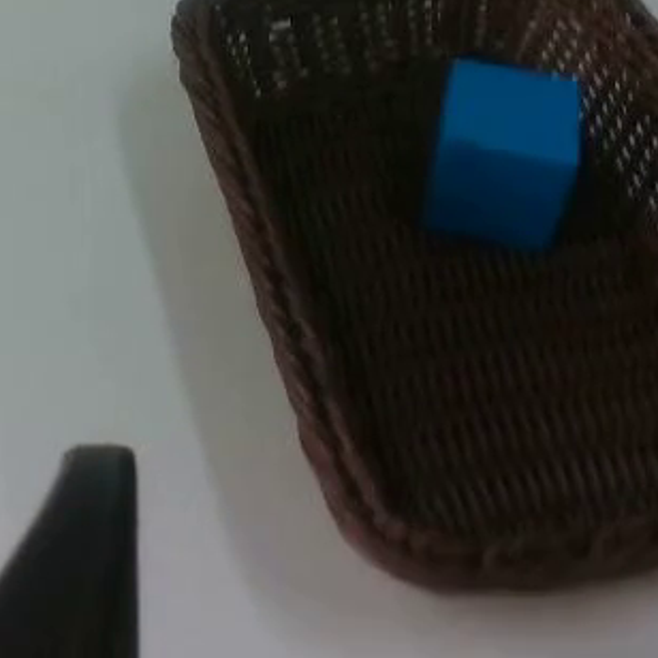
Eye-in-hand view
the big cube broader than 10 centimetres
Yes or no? no
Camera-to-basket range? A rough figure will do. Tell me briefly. Looks like 46 centimetres.
